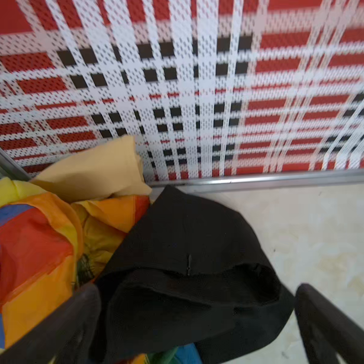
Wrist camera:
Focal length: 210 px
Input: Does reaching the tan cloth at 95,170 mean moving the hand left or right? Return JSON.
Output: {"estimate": "left"}
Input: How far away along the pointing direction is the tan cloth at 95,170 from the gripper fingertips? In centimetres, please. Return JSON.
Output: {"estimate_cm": 21.6}
